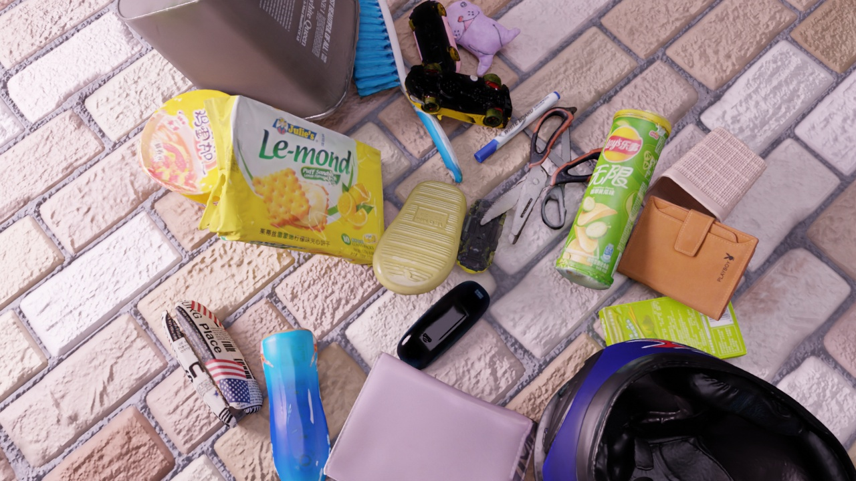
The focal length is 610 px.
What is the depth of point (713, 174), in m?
0.72
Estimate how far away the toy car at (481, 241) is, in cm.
77.8
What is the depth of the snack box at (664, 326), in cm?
74.0
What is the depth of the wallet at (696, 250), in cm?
72.2
